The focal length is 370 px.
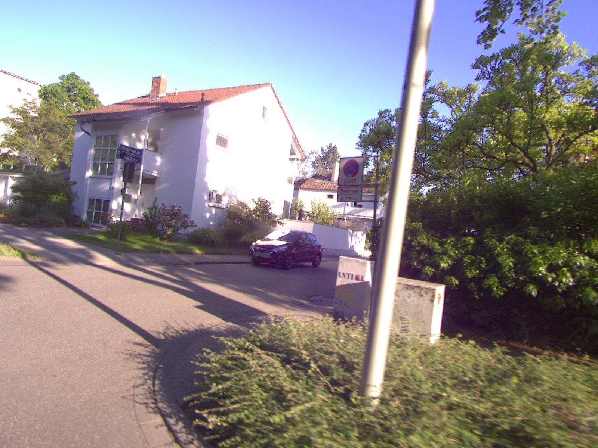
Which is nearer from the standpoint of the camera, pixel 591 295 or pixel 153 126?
pixel 591 295

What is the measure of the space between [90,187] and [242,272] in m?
13.1

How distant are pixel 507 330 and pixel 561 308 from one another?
0.97 m

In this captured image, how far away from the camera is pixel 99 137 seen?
20.6m

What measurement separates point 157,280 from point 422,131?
7.63m

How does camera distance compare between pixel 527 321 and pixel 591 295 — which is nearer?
pixel 591 295

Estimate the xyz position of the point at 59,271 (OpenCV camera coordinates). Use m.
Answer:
(-5.20, 1.01, 8.16)

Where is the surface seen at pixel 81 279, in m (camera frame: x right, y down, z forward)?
(-4.47, 1.09, 7.67)

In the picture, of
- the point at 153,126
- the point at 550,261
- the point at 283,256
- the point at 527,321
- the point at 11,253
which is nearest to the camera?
the point at 550,261

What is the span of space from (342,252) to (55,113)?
3225 cm

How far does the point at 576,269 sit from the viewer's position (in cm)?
528

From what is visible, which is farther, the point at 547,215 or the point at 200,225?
the point at 200,225

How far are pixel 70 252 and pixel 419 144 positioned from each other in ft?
37.2

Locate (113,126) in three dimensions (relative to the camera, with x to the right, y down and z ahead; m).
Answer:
(-9.66, -4.88, 19.65)

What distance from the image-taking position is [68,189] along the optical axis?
2334cm

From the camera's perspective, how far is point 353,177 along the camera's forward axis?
7782mm

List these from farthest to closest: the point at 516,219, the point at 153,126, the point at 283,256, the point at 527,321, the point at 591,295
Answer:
the point at 153,126 > the point at 283,256 > the point at 516,219 > the point at 527,321 > the point at 591,295

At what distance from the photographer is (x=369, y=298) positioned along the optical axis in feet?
15.0

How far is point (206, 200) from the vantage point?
61.6ft

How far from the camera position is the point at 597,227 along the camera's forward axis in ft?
17.7

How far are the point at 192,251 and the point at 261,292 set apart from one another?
6632mm

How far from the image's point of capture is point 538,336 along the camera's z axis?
5.76m

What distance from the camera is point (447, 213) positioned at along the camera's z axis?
22.9 ft
